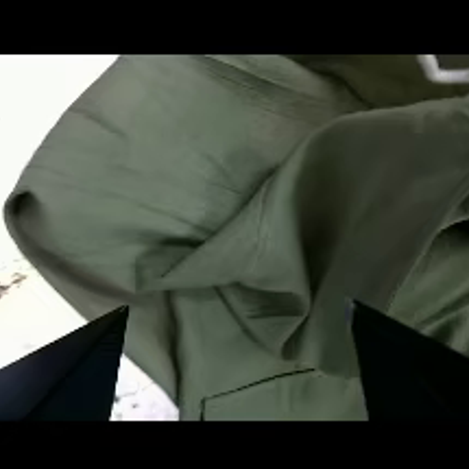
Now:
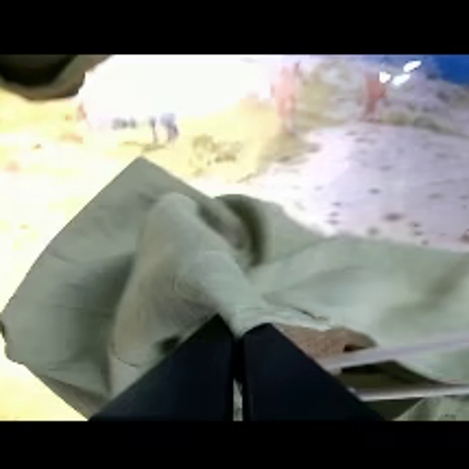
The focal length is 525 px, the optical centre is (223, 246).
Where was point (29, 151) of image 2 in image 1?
out of view
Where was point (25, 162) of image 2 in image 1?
out of view
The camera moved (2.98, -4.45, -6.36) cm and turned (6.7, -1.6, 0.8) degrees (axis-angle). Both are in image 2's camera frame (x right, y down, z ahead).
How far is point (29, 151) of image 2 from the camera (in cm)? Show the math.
In image 1: out of view, so can't triangulate
Estimated depth ≈ 34.4 cm
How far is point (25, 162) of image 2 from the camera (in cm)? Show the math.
In image 1: out of view, so can't triangulate
Estimated depth ≈ 34.2 cm
